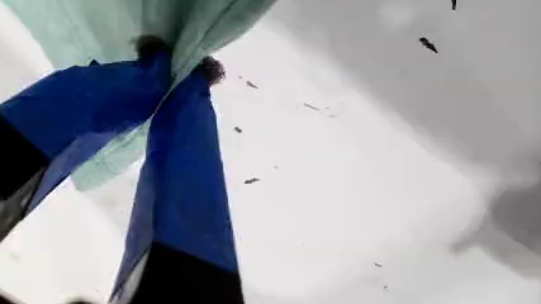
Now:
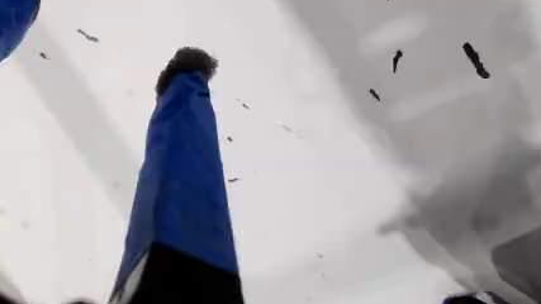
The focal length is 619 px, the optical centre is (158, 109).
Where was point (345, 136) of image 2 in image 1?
[391, 109]
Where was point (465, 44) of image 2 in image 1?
out of view
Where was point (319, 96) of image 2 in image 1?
[349, 60]
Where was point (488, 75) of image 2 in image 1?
out of view
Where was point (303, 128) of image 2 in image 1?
[332, 105]
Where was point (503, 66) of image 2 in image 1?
out of view
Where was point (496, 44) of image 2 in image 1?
out of view
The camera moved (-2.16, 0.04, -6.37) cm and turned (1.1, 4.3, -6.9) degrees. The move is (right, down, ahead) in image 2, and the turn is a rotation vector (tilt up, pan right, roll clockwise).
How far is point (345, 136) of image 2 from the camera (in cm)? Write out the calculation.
In image 1: (391, 109)
Lens distortion: small
With the camera's turn undone = (391, 109) rotated by (-1.1, -4.3, 6.9) degrees = (337, 145)
Parallax in y = 145 − 136 = 9 px, too small to triangulate
Depth by eye ≈ 25.5 cm
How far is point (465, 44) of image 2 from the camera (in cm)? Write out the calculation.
In image 1: out of view, so can't triangulate
Depth by eye ≈ 21.4 cm
